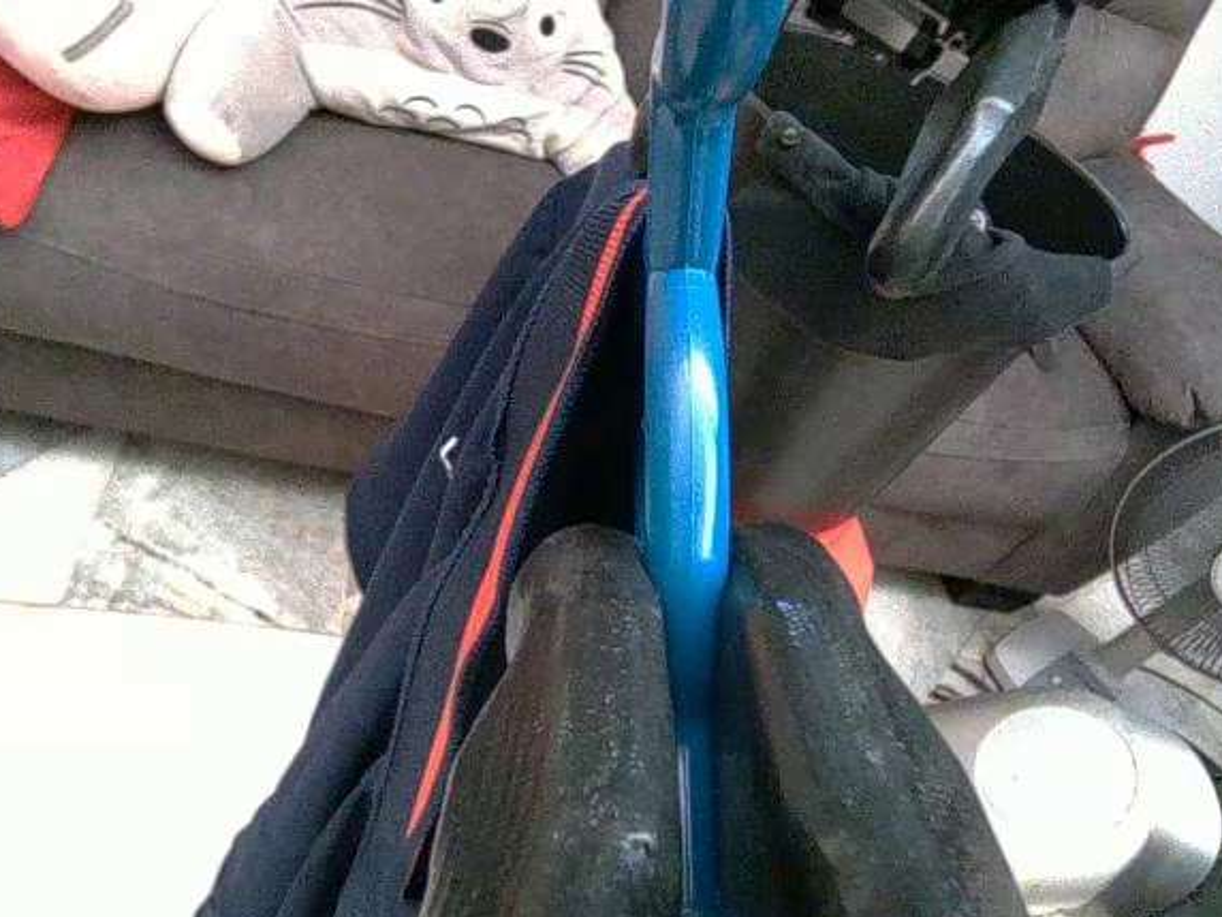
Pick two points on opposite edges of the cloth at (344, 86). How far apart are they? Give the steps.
Real size: about 43.7 cm
Edges: (169, 86), (624, 86)
Size in the image = 624 - 169 = 455 px
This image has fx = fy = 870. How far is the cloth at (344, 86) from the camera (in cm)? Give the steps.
Depth = focal length * real size / size in the image = 870 * 43.7 / 455 = 83.6 cm
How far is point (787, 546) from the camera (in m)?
0.089
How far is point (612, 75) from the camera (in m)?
0.897
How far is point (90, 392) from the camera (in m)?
0.877
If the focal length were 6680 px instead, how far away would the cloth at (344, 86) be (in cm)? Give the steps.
Depth = focal length * real size / size in the image = 6680 * 43.7 / 455 = 641.6 cm
